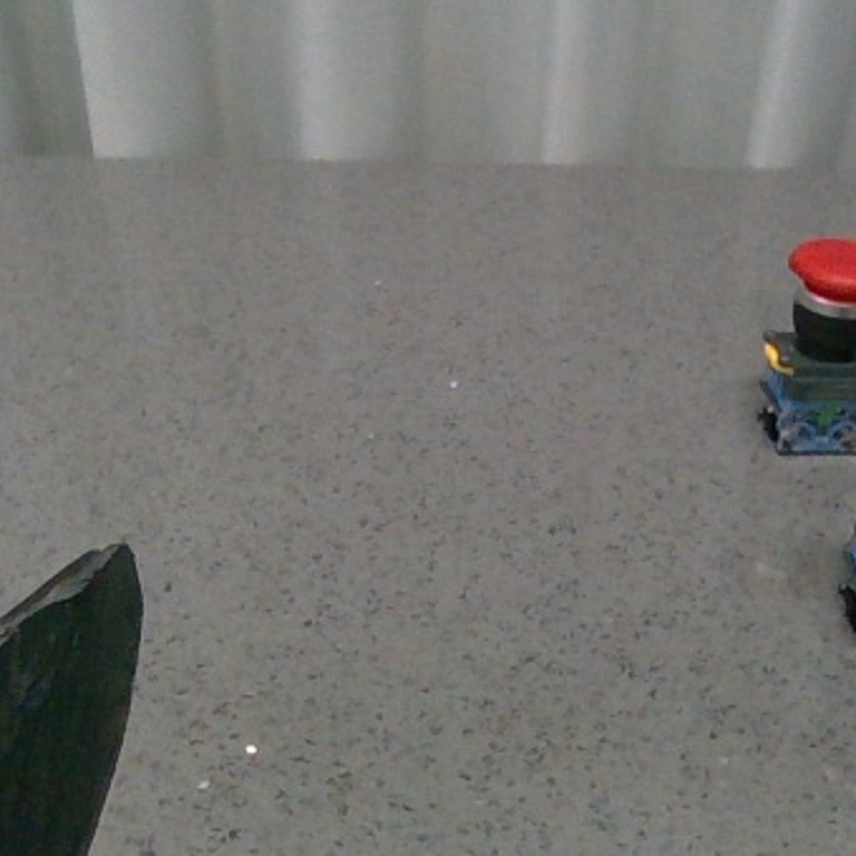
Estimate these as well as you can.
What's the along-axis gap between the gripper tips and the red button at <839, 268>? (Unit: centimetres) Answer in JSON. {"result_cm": 24.5}
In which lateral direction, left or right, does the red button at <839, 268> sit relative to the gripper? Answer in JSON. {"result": "right"}
